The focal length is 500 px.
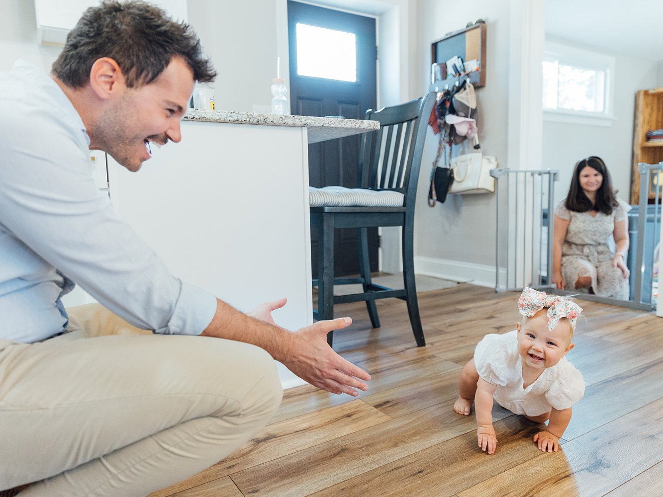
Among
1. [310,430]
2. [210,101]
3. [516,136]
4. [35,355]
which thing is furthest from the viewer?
[516,136]

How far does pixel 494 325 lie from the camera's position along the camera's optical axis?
7.39 feet

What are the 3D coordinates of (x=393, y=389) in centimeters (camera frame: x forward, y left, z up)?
(155, -19, -44)

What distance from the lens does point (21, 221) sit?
2.13ft

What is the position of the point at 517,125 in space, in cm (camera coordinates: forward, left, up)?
(300, -112, 75)

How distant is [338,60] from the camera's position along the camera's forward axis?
144 inches

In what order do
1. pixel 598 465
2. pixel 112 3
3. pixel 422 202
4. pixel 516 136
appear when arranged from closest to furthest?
pixel 112 3
pixel 598 465
pixel 516 136
pixel 422 202

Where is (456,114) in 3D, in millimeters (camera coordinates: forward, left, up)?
(3274, -828, 888)

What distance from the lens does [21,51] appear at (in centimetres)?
243

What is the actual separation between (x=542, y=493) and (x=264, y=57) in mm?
2852

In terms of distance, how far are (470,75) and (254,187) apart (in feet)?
7.51

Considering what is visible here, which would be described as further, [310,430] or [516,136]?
[516,136]

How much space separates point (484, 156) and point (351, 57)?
1276 mm

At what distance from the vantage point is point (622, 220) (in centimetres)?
284

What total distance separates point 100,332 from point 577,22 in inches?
190

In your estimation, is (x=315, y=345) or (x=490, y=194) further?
(x=490, y=194)

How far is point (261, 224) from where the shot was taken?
4.98 ft

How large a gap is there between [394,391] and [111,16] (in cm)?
122

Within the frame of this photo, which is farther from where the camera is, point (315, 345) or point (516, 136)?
point (516, 136)

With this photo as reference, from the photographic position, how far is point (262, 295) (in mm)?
1536

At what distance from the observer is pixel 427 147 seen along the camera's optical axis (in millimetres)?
3699

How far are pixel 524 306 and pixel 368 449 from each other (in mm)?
501

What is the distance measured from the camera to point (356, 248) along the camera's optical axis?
147 inches
